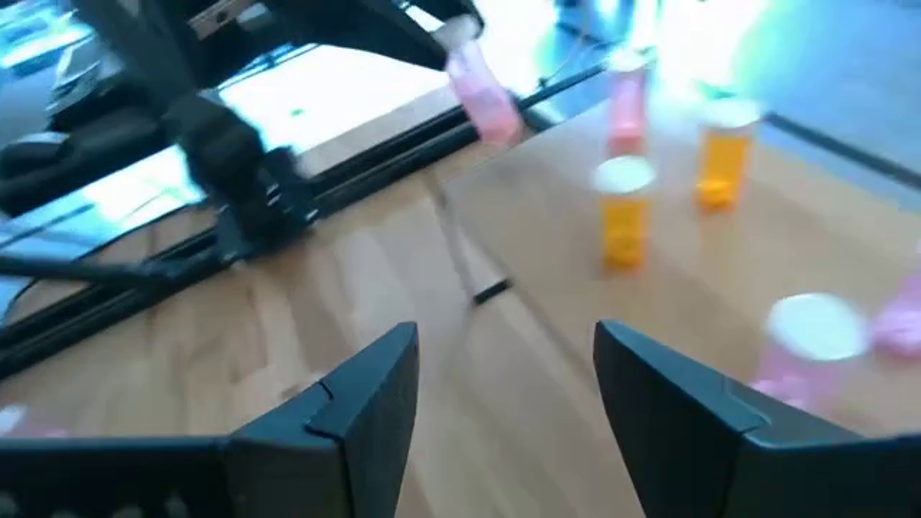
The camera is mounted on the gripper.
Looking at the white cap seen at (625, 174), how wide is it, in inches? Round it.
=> 1 inch.
